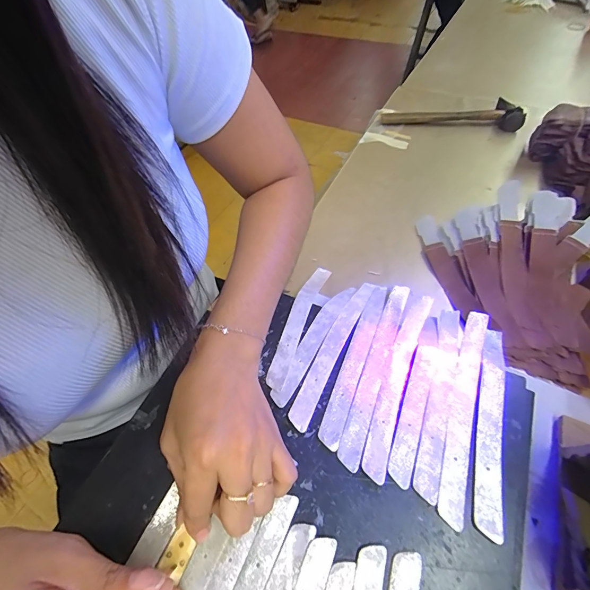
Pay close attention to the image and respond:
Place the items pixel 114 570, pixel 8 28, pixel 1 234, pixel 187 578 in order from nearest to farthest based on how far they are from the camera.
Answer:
pixel 8 28 → pixel 1 234 → pixel 114 570 → pixel 187 578

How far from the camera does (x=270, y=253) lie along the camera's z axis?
0.300 meters

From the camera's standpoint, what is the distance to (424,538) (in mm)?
229

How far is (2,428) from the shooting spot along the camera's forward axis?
17.8 cm

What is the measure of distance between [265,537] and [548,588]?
0.214m

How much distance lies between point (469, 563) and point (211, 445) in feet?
0.620

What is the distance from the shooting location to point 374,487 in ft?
0.815

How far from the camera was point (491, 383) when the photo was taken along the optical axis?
0.288 m

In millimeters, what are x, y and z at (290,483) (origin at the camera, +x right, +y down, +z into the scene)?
(-3, 130, 228)

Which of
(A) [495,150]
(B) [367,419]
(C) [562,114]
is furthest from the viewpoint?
(A) [495,150]

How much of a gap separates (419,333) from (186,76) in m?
0.289

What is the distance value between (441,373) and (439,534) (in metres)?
0.120

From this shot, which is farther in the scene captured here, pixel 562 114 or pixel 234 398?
pixel 562 114

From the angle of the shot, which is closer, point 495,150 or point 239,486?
point 239,486

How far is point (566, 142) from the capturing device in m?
0.491

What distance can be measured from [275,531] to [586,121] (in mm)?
653

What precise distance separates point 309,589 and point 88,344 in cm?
21.3

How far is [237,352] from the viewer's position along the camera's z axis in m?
0.255

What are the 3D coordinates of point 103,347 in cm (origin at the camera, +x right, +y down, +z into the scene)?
(-12.4, 3.4, 21.2)

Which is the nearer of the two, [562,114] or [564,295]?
[564,295]

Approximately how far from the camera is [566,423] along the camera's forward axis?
30.2 centimetres

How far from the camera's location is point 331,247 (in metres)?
0.461

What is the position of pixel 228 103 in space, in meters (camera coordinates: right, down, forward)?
(-0.050, -0.144, 0.247)
